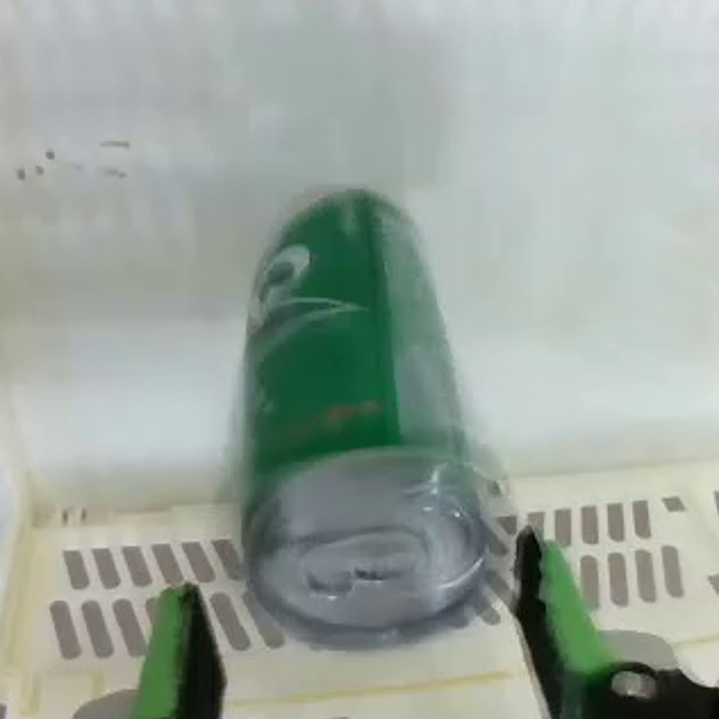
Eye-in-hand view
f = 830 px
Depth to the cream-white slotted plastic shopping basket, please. About 9.5 in.
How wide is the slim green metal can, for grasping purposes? About 1.8 in.
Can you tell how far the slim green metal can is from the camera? About 6.5 in.
